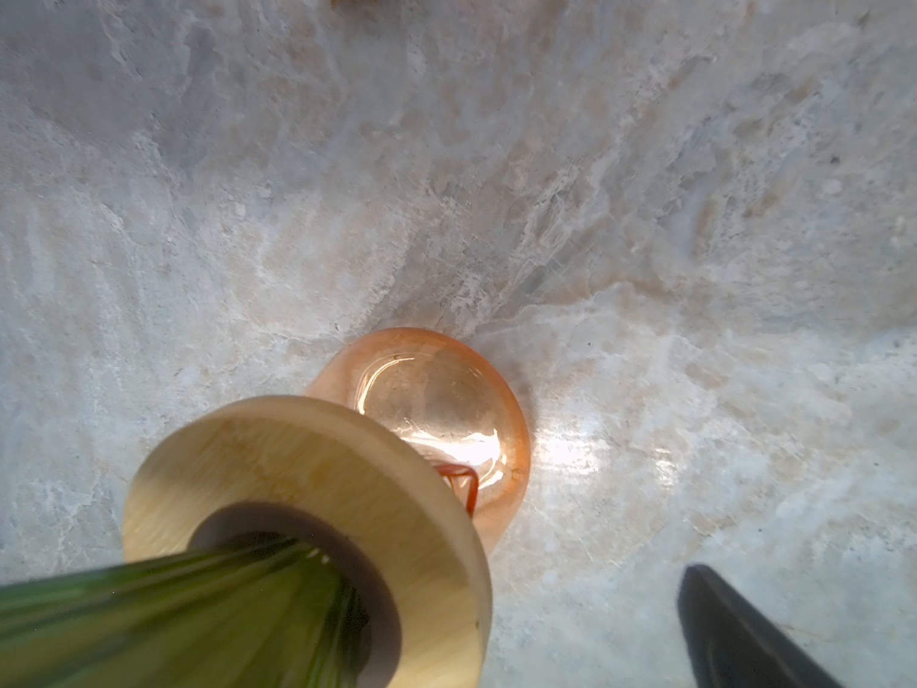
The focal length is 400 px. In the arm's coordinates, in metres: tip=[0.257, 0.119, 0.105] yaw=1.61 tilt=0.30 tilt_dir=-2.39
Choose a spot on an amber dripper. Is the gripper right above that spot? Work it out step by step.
Amber dripper: pixel (407, 377)
Spot straight below the gripper: (492, 586)
Error right in the picture ≈ -0.059 m
Error up in the picture ≈ 0.017 m
Picture right, in the arm's axes = (cos(yaw), sin(yaw)) = (cos(1.61), sin(1.61)) = (-0.039, 0.999)
Picture up, in the arm's axes = (-sin(yaw), cos(yaw)) = (-0.999, -0.039)
Move = error right × picture right + error up × picture up = -0.059 × (-0.039, 0.999) + 0.017 × (-0.999, -0.039) = (-0.015, -0.060) m
New position = tip + move = (0.257, 0.119) + (-0.015, -0.060) = (0.242, 0.059) m
Length of the move = √((-0.015)² + (-0.060)²) = 0.062 m
Lined up (within 0.02 m)? 0.062 ≥ 0.02, so no
